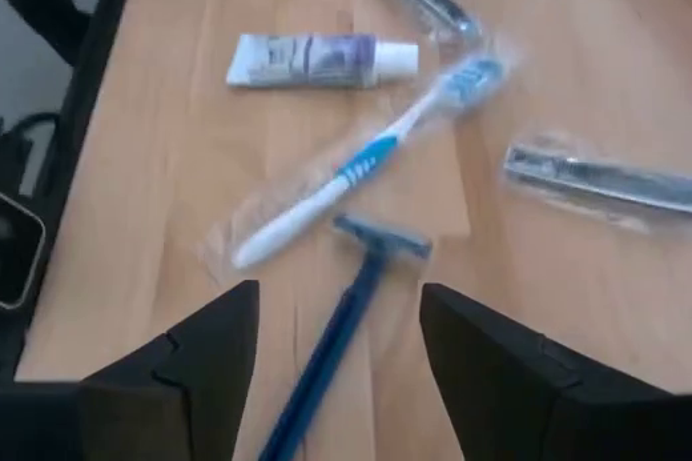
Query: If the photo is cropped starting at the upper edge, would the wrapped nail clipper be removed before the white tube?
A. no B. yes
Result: A
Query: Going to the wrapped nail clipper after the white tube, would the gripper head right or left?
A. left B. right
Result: B
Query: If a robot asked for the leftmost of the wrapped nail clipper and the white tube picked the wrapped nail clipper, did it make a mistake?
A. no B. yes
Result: B
